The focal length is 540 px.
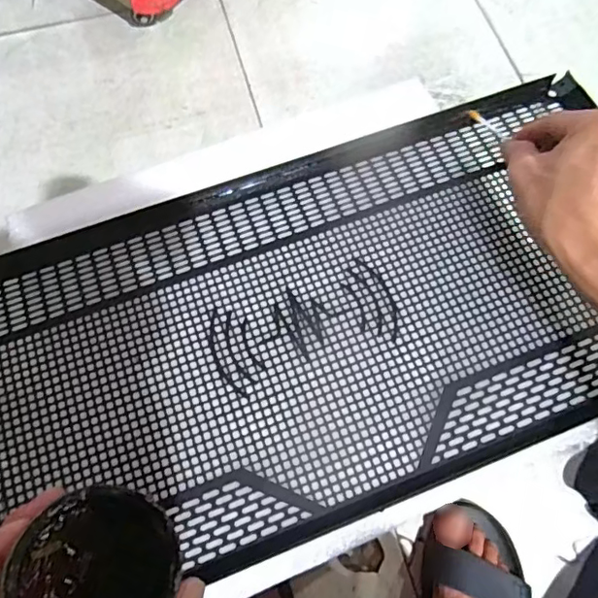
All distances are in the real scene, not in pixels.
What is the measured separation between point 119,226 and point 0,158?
0.485 meters

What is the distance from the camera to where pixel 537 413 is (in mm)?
340

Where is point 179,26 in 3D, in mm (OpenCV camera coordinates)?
(-189, -427, 831)

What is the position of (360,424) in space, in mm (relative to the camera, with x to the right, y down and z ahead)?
(37, 77, 335)

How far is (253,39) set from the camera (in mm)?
824

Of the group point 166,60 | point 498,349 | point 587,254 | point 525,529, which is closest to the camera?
point 587,254

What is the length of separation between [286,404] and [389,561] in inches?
13.01

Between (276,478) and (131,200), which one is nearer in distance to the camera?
(276,478)

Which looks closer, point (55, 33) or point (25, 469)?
point (25, 469)

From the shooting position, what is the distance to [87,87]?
79.1 cm

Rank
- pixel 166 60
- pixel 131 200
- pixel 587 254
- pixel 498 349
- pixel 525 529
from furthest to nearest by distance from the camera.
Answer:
pixel 166 60 → pixel 525 529 → pixel 131 200 → pixel 498 349 → pixel 587 254

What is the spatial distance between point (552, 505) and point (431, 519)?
139 millimetres

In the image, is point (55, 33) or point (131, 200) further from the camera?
point (55, 33)

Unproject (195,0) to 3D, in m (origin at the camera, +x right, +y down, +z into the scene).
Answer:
(-0.168, -0.481, 0.853)

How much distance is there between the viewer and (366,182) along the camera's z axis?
0.399 metres

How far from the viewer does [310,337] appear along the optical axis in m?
0.354

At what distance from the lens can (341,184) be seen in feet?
1.306

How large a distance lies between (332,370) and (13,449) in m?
0.202

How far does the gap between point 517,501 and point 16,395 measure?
1.741 ft

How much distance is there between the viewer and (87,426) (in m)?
0.332

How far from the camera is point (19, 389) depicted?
340mm

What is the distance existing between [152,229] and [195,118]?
1.452 feet

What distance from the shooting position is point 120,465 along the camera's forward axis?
1.061 ft
